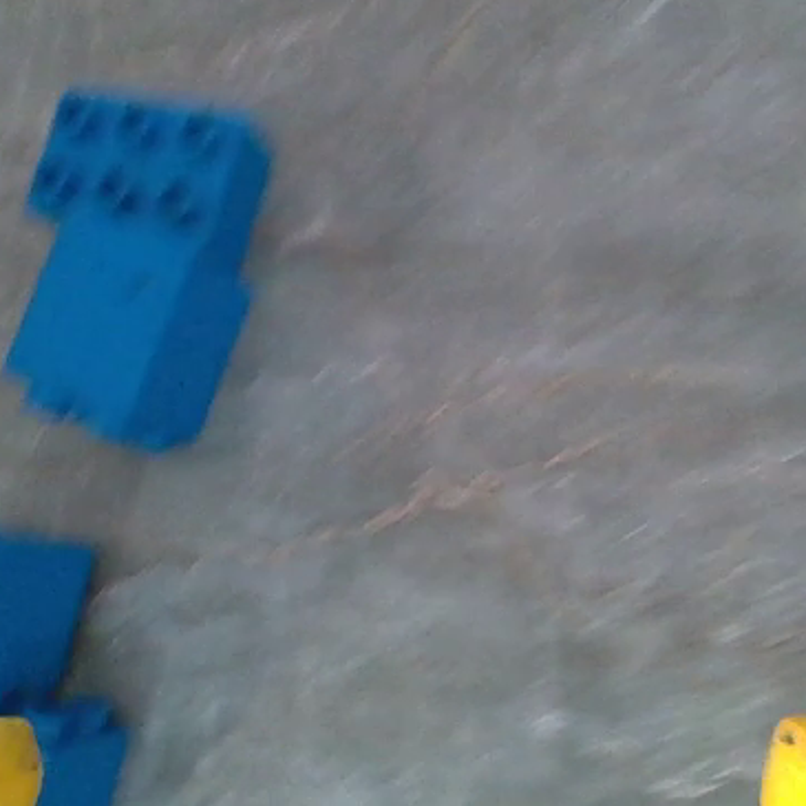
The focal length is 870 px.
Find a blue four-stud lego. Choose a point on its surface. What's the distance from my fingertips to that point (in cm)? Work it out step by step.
Where the fingertips would meet: at (403, 761), depth ≈ 9.3 cm
Blue four-stud lego: at (153, 188), depth ≈ 19.0 cm
Ahead = object depth − fingertip depth = 19.0 − 9.3 = 9.7 cm
Right of the fingertips ≈ -5.5 cm
Down from the fingertips ≈ -9.0 cm
Total distance = √(ahead² + right² + down²) = √(9.7² + (-5.5)² + (-9.0)²) = 14.3 cm
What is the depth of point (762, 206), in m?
0.180
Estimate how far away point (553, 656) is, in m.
0.174
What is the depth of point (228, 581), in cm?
19.2
